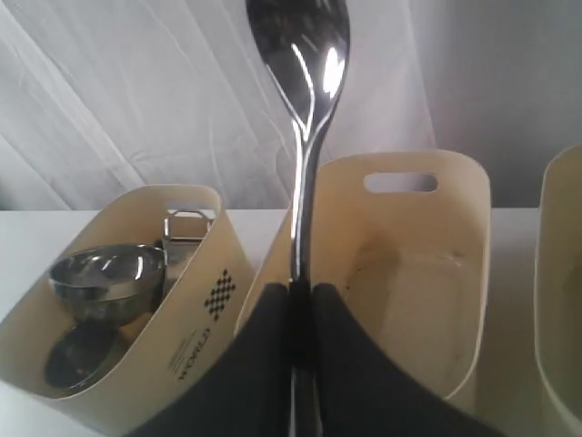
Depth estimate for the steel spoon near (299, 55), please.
4.9 inches
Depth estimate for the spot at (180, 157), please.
30.2 inches
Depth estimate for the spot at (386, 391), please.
2.7 inches
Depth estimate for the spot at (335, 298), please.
4.2 inches
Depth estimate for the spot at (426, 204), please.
18.7 inches
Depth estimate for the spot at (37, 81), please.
29.6 inches
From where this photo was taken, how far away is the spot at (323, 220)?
18.9 inches
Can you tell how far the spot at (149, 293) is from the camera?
18.2 inches
